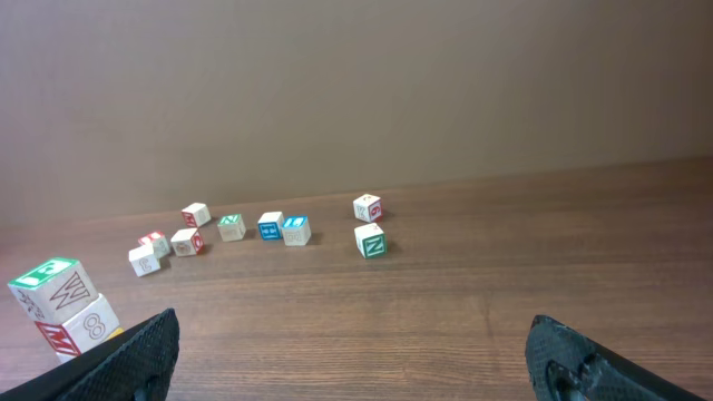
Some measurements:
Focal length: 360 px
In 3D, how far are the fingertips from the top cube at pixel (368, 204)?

0.432 m

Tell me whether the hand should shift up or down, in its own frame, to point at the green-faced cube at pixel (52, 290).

Down

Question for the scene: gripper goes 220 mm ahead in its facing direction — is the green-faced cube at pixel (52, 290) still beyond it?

No

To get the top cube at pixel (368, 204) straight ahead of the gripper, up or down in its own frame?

Down

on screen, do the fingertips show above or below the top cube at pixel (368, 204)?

Below

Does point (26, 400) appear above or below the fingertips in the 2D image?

Below

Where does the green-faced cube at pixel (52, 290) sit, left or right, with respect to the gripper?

Left

